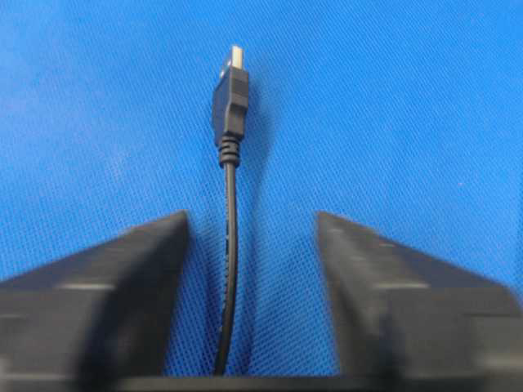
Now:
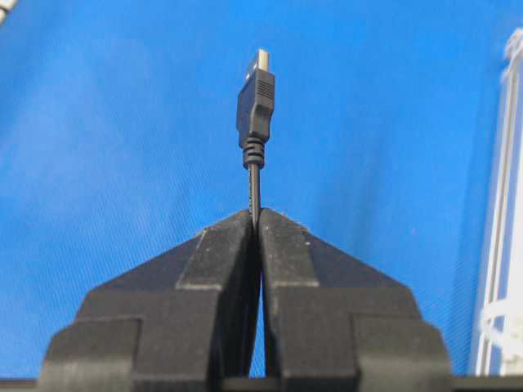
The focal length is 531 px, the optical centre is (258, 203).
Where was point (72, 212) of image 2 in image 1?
[28, 159]
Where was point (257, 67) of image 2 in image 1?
moved
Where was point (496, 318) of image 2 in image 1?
out of view
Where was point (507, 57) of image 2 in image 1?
out of view
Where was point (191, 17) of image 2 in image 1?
out of view
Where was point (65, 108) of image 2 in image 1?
[25, 40]
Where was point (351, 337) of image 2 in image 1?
on the gripper
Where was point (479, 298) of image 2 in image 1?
out of view
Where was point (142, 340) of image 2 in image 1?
on the gripper
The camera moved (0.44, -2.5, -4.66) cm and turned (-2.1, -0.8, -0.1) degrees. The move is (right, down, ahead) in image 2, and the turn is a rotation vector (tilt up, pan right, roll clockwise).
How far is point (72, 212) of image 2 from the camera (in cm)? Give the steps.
In image 1: (28, 159)
Lens distortion: small
With the camera's turn undone = (28, 159) rotated by (2.1, 0.8, 0.1) degrees = (36, 139)
Shift in y = 139 - 212 = -73 px
Pixels from centre = 139 - 203 = -64 px
Depth = (focal length * move down - pixels from centre * move ahead) / shift = (531 * (-2.5) - (-64) * (-4.66)) / (-73) = (-1327.5 - 298.24) / (-73) = -1625.74 / (-73) = 22.3 cm
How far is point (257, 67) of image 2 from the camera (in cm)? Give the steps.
In image 1: it moved, so can't triangulate
Estimated depth ≈ 16.2 cm
